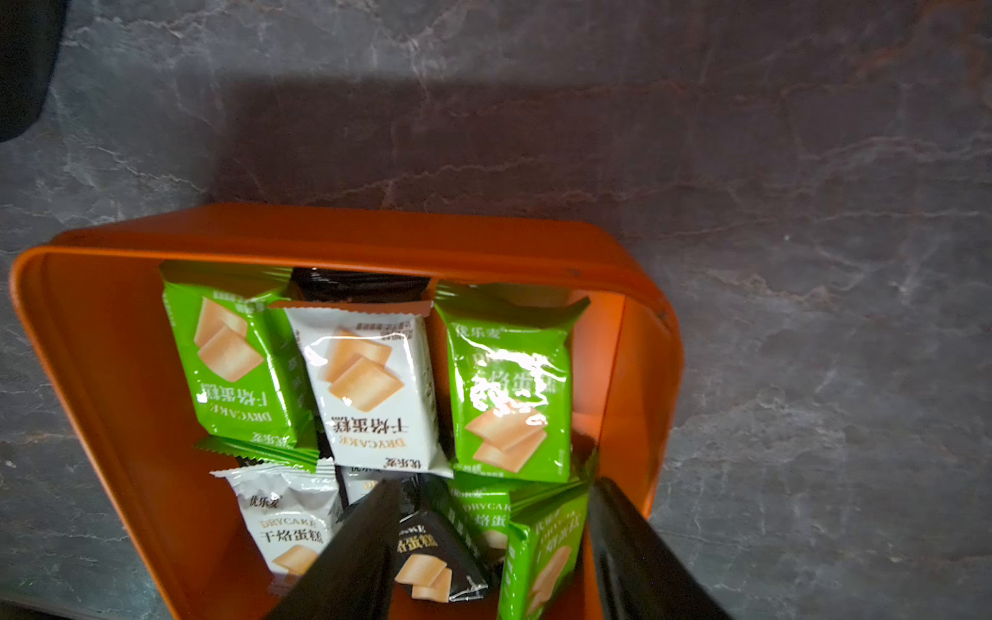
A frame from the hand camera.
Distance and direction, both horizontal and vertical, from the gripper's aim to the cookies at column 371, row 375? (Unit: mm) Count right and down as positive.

-44, -10

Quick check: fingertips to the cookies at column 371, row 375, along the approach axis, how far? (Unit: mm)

39

